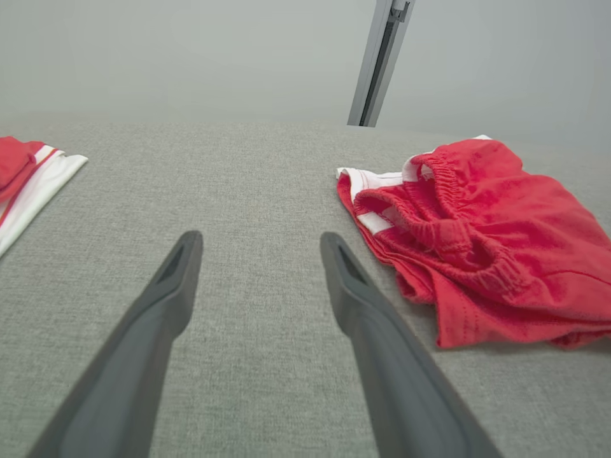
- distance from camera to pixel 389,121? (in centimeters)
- Close to 76.6 centimeters.
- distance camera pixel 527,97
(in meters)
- 0.753 meters, roughly.
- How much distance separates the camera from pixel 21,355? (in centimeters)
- It's 13.6 centimeters away.
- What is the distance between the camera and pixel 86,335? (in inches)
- I'd estimate 5.9 inches.
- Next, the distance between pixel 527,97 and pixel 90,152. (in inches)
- The distance is about 35.0 inches.
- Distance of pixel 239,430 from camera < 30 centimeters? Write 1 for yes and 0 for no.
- 1
